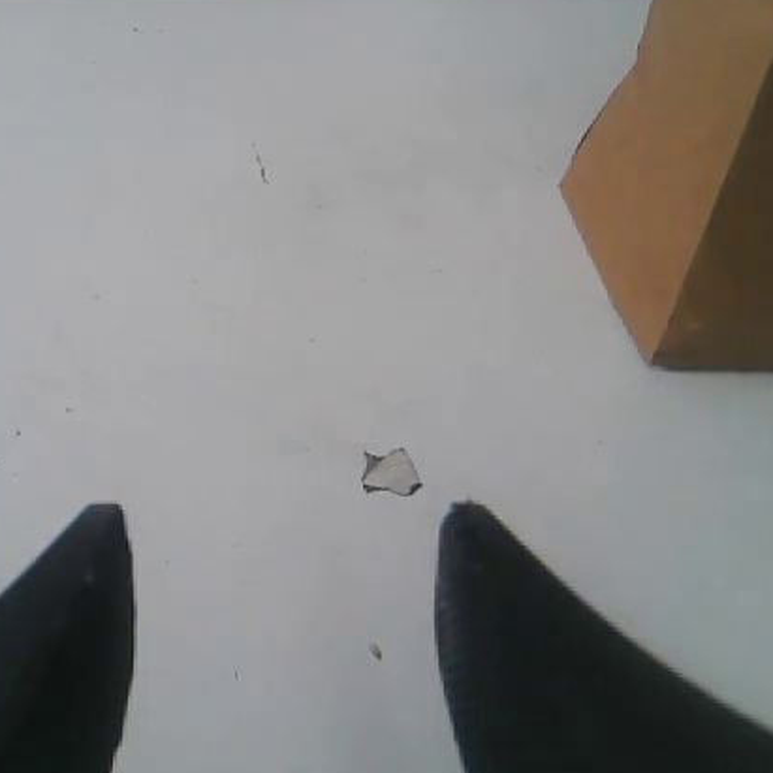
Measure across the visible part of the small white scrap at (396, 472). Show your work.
Actual size ~ 2.0 cm
Edges: (363, 472), (416, 472)
Size in pixels = 416 - 363 = 53 px
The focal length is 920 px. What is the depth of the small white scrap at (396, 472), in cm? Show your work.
Distance = focal length * actual size / size in pixels = 920 * 2.0 / 53 = 34.7 cm
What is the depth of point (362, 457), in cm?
34.6
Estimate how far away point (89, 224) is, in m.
0.462
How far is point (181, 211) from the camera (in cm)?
47.4
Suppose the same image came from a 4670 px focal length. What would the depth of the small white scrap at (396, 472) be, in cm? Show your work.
Distance = focal length * actual size / size in pixels = 4670 * 2.0 / 53 = 176.2 cm
